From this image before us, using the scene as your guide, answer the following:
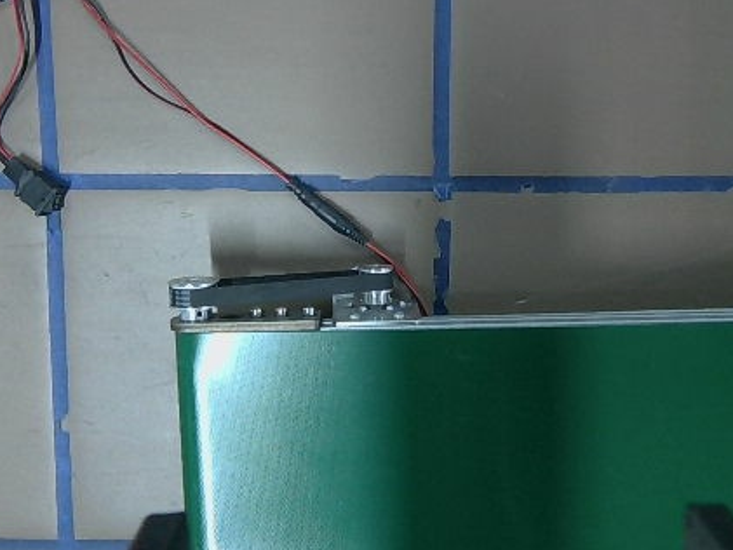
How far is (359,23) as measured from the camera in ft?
1.564

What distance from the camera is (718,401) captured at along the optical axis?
0.443 m

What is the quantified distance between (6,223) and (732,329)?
0.428m

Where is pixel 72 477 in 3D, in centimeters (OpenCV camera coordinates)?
(-19.0, 13.0, 52.7)

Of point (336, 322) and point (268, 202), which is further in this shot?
point (268, 202)

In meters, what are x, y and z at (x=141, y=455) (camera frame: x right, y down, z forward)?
(-0.144, 0.115, 0.524)

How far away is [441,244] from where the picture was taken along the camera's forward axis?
501 millimetres

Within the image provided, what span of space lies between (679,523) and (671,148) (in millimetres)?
218

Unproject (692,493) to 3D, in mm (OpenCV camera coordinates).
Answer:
(179, 120, 451)

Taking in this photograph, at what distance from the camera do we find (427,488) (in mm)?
449

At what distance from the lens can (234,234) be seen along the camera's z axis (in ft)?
1.637

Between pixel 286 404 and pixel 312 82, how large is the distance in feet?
0.628

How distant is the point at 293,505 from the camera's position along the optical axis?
0.450 metres

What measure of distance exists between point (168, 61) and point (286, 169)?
0.096 meters

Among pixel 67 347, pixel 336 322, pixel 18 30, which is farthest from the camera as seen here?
pixel 67 347

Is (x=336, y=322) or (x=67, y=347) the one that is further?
(x=67, y=347)

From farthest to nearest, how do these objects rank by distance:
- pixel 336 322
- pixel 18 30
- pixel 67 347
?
pixel 67 347 > pixel 18 30 > pixel 336 322

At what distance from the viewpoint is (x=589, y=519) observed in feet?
1.484

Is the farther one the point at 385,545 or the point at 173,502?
the point at 173,502

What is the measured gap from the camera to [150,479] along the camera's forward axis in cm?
52.7

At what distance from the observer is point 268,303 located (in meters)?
0.446

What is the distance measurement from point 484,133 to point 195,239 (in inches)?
7.46

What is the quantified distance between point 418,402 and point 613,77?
8.98 inches
